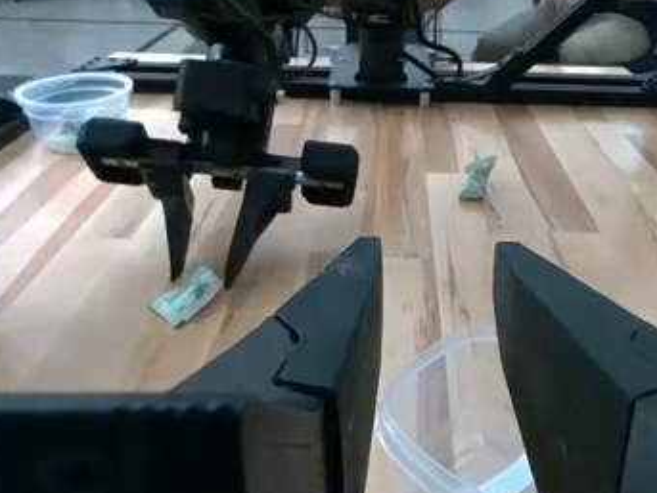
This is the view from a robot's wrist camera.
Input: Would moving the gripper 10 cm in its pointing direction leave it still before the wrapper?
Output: yes
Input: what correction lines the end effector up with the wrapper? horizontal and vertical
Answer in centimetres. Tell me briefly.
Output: Move the gripper 14.0 cm left and 15.6 cm down.
